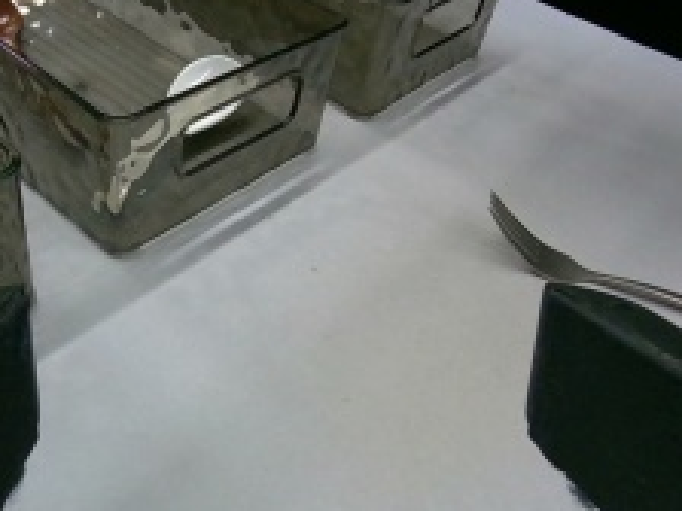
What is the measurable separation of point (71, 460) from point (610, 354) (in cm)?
19.7

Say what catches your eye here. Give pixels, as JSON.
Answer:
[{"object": "metal fork", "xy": [634, 287]}, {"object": "white spoon", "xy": [202, 74]}]

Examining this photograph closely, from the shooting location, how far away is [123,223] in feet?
0.93

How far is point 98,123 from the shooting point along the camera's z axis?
0.805ft

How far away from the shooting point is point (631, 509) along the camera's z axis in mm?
84

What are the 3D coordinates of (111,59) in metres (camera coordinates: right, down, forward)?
(-0.148, -0.127, 0.412)

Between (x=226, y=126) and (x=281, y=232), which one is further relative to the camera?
(x=226, y=126)

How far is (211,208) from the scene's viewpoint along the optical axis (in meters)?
0.33

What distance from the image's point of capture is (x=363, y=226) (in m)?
0.35

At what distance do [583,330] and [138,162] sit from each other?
0.22 meters

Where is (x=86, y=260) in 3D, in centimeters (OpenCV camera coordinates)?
(-11.7, 0.2, 29.1)

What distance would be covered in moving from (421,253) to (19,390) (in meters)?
0.28

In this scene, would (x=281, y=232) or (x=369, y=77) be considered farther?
(x=369, y=77)

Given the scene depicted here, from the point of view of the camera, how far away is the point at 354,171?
0.38 meters

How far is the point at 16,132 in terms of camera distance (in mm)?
297

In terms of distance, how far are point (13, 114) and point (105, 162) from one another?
0.07 meters

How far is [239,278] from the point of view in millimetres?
304

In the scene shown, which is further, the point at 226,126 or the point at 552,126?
the point at 552,126
